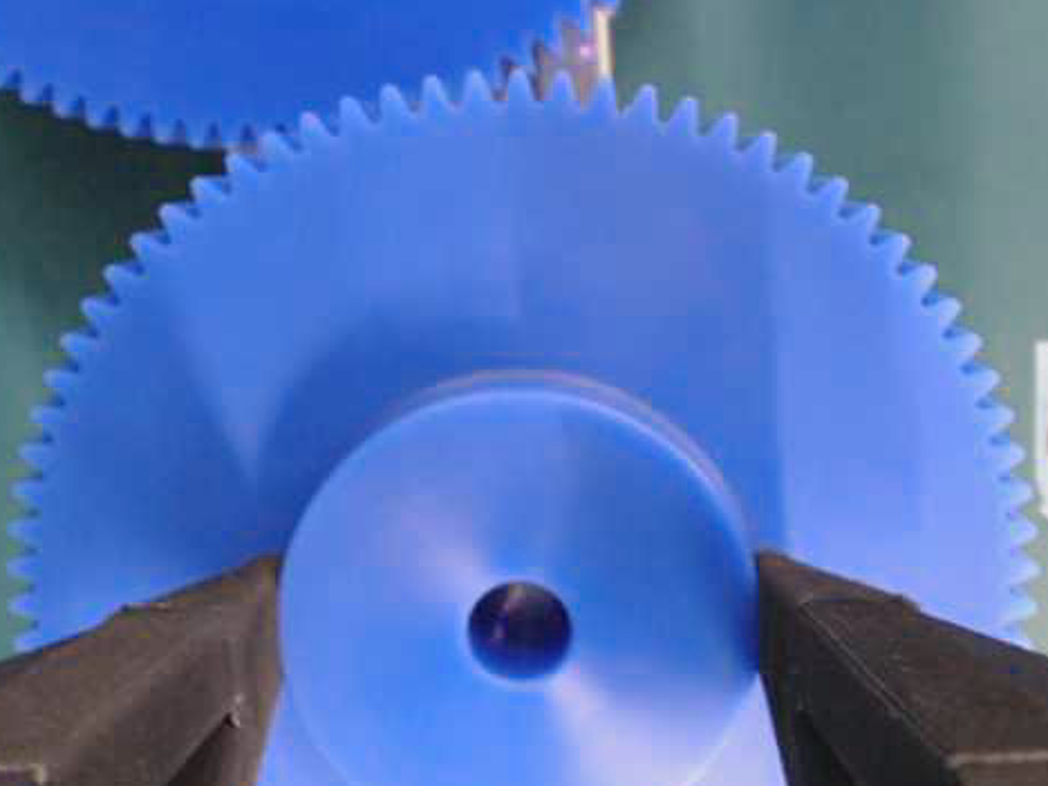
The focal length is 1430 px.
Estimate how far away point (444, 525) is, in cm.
14.2
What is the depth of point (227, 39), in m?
0.201
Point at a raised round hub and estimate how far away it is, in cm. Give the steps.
Position in the image: (520, 634)
Endpoints: (283, 612), (751, 612)
Apparent span = 751 - 283 = 468 px
Physical span ≈ 4.8 cm
Depth = focal length · physical span / apparent span = 1430 · 4.8 / 468 = 14.7 cm
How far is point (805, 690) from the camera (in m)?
0.138
